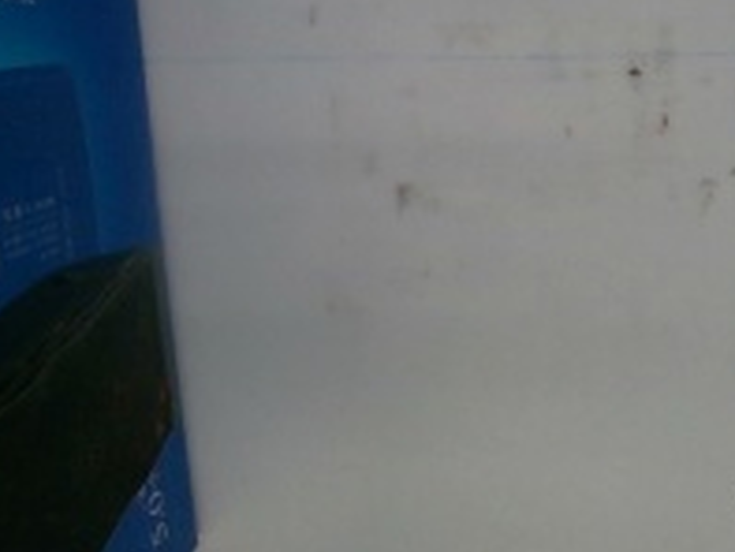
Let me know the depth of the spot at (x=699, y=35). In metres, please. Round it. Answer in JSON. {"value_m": 0.22}
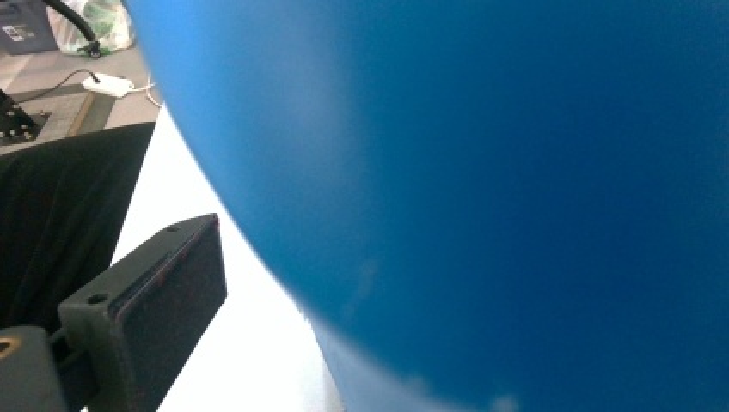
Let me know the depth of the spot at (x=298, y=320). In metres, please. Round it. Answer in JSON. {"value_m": 0.17}
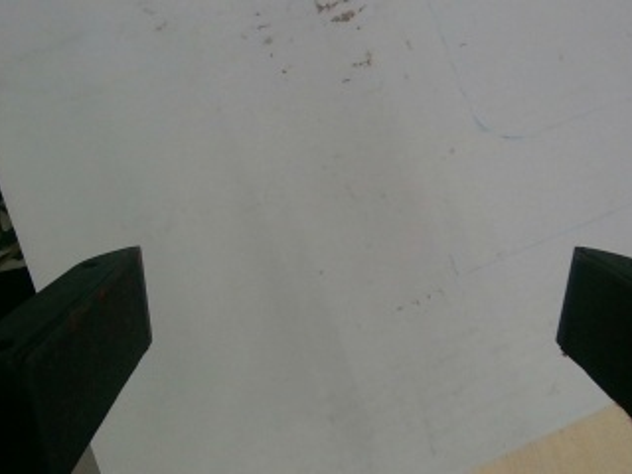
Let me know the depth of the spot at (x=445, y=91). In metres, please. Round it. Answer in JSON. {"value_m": 0.30}
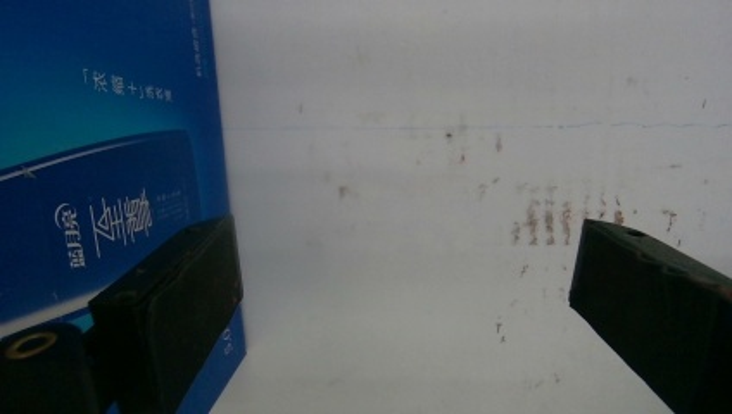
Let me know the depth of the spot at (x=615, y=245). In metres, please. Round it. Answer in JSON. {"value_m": 0.08}
